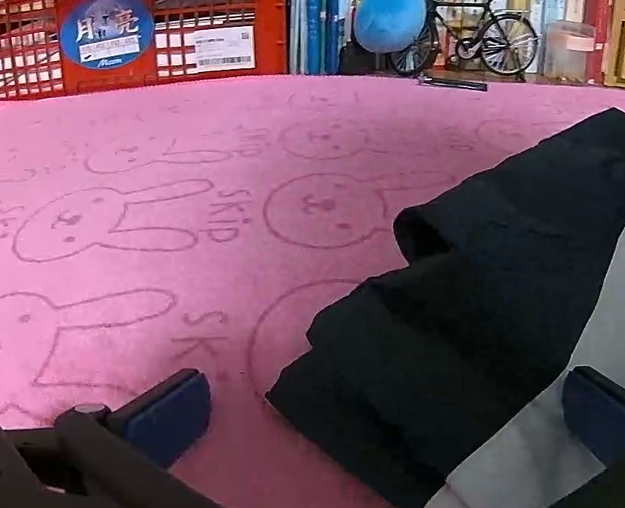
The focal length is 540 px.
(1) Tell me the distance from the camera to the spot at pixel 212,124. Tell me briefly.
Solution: Approximately 38.1 cm.
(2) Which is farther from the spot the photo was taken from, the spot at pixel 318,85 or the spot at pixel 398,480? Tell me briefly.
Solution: Farther: the spot at pixel 318,85
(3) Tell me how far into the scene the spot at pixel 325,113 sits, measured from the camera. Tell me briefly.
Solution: Somewhere near 39.6 cm.
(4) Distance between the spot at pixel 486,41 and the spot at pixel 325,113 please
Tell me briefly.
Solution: 25.1 cm
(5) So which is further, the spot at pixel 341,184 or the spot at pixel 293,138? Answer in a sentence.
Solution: The spot at pixel 293,138 is the more distant one.
